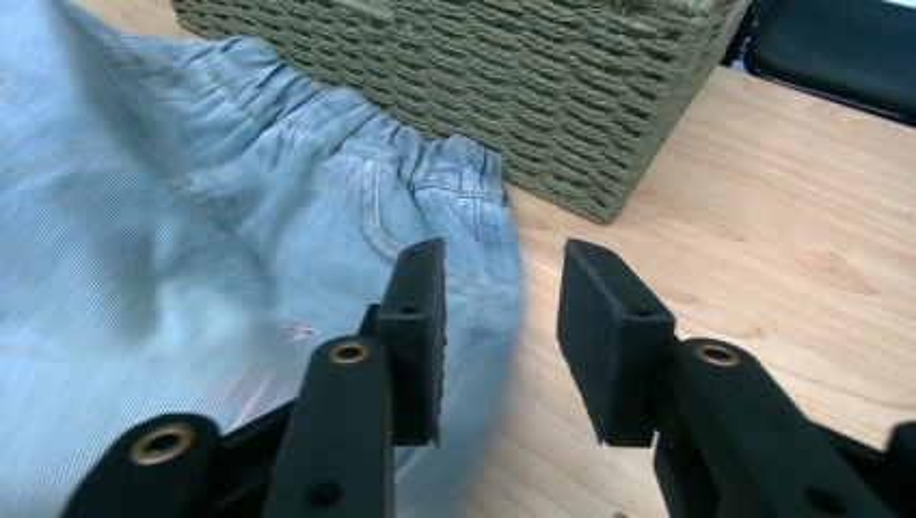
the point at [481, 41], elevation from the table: 0.077m.
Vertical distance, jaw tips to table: 0.101m.
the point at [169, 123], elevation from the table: 0.018m.
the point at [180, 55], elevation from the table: 0.023m.
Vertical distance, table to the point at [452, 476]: 0.000m.
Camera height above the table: 0.193m.
